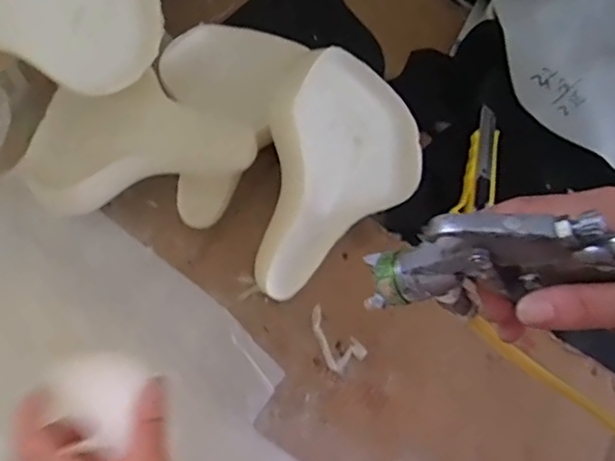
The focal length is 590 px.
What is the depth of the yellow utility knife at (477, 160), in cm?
67.3
